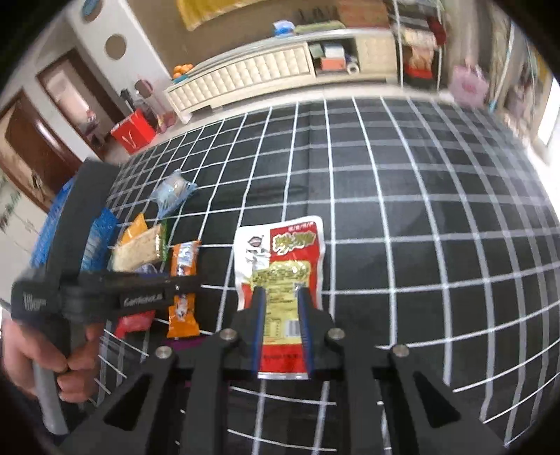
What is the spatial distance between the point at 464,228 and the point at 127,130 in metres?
2.28

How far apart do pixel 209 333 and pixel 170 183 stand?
222 millimetres

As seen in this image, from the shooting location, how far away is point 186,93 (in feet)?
4.15

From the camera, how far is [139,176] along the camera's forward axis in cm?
38.9

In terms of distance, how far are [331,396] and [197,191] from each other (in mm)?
291

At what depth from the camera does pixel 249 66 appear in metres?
1.09

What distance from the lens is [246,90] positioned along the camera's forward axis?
4.137 feet

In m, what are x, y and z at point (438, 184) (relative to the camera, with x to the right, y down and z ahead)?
(0.174, -0.058, 0.186)

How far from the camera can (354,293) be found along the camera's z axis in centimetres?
16.5

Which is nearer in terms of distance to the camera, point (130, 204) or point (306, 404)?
point (306, 404)

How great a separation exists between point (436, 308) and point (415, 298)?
0.073 ft

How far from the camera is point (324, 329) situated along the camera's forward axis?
82 millimetres

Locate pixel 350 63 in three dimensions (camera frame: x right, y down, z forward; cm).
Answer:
(45.6, -114.2, 100.5)

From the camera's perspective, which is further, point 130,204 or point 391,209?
point 130,204

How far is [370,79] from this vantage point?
1114 millimetres

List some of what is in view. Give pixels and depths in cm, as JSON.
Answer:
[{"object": "black gridded desk", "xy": [403, 217], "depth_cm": 18.3}, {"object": "red-and-white pouch", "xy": [280, 266], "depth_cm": 18.1}]

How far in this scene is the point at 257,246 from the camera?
0.20m

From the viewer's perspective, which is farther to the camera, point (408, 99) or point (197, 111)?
point (197, 111)
